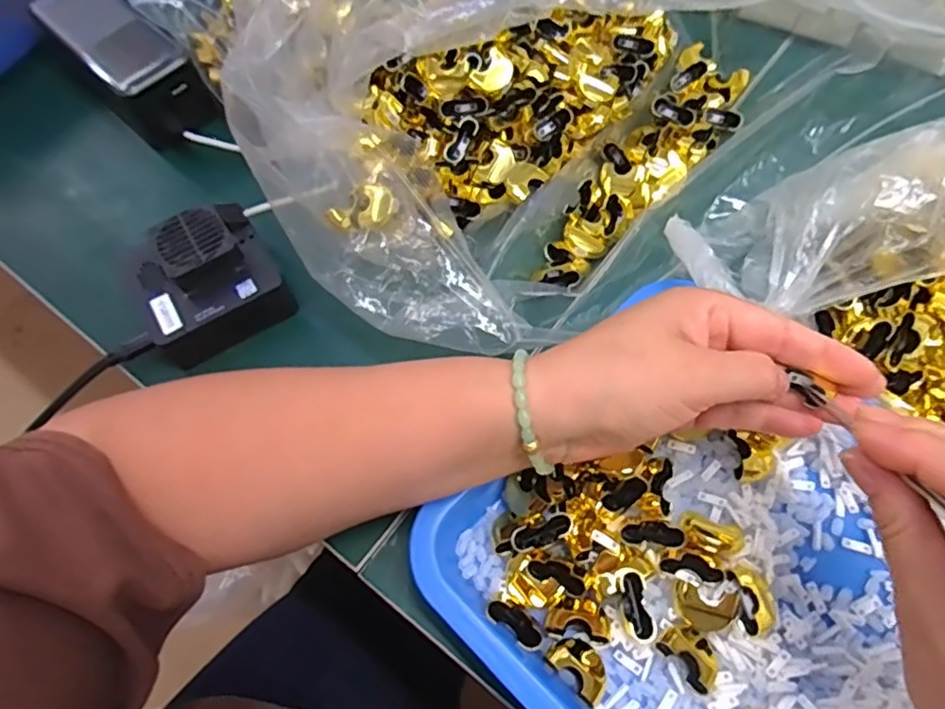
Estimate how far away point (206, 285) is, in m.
0.338
